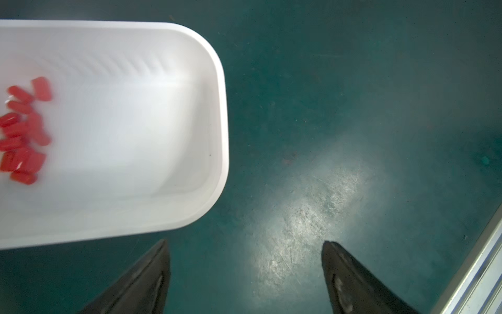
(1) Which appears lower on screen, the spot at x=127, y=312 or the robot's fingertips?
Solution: In the picture, the spot at x=127, y=312 appears lower than the robot's fingertips.
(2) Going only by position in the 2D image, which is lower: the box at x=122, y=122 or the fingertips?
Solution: The fingertips are lower in the 2D image.
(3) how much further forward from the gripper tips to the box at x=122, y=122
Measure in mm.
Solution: 127 millimetres in the pointing direction.
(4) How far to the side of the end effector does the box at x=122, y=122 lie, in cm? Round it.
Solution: Looks like 14 centimetres left.
